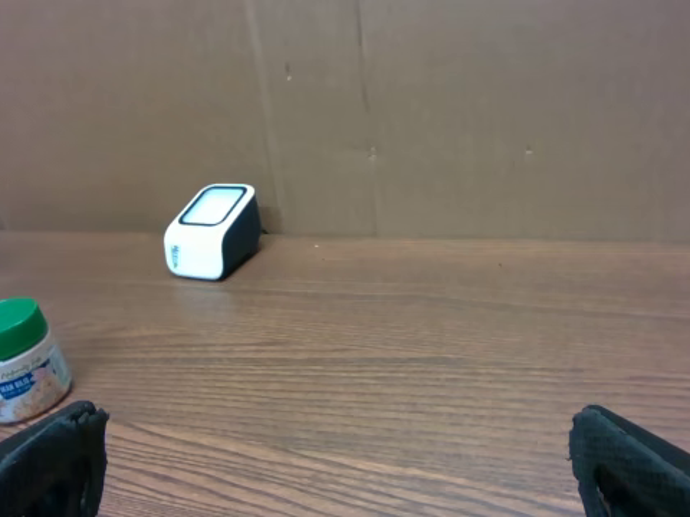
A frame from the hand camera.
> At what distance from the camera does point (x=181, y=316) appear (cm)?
51.0cm
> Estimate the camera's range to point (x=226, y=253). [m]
0.573m
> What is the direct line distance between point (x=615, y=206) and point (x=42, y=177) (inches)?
36.2in
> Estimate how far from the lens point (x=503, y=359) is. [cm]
39.0cm
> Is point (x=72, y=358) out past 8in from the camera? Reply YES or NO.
YES
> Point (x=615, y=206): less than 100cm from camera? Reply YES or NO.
YES
